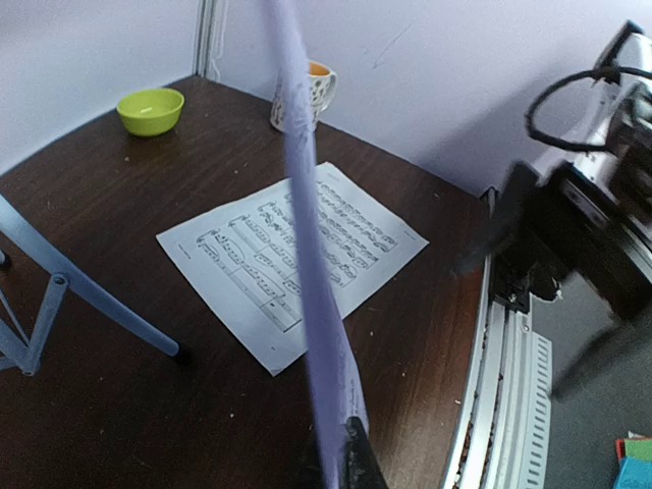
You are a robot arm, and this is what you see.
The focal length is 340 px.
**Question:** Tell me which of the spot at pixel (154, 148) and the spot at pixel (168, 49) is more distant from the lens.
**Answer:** spot at pixel (168, 49)

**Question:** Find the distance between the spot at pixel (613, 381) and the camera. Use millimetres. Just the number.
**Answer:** 391

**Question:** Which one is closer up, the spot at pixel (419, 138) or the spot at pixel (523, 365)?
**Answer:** spot at pixel (523, 365)

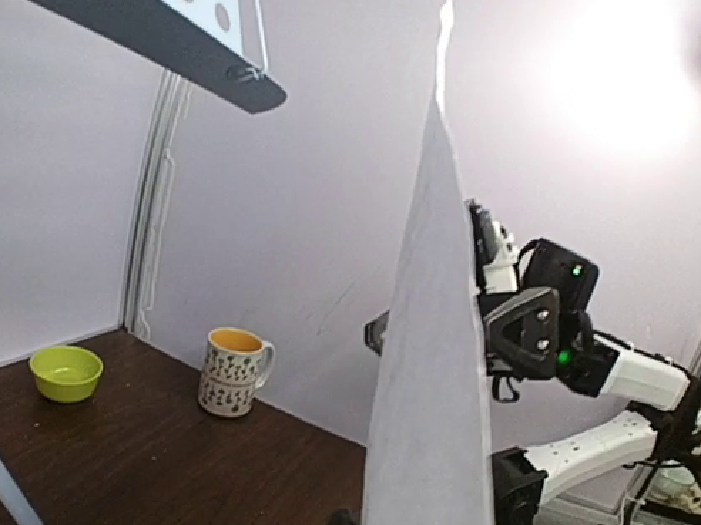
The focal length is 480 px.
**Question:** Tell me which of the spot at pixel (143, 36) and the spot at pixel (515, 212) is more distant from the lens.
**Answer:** spot at pixel (515, 212)

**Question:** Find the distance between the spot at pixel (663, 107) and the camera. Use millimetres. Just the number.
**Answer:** 579

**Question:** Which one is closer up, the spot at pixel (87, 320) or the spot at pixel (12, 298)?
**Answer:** spot at pixel (12, 298)

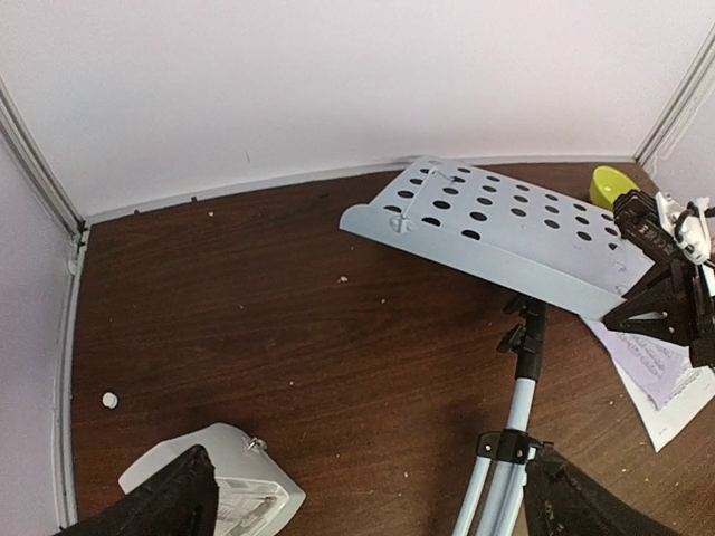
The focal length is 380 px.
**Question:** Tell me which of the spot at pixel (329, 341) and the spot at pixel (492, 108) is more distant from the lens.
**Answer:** spot at pixel (492, 108)

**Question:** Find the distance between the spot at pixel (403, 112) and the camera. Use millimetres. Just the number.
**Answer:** 512

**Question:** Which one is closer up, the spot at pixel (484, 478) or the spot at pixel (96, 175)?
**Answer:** spot at pixel (484, 478)

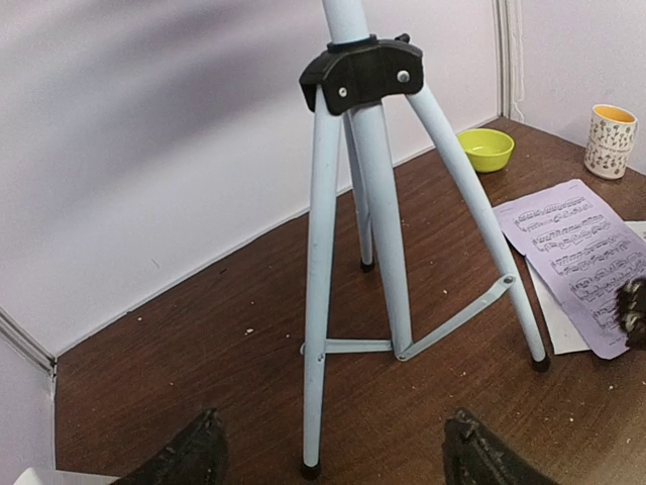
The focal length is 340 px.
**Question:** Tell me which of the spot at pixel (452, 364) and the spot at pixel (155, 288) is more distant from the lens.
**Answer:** spot at pixel (155, 288)

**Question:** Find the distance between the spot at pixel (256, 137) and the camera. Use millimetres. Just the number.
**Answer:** 513

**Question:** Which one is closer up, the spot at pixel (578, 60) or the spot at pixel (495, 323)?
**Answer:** spot at pixel (495, 323)

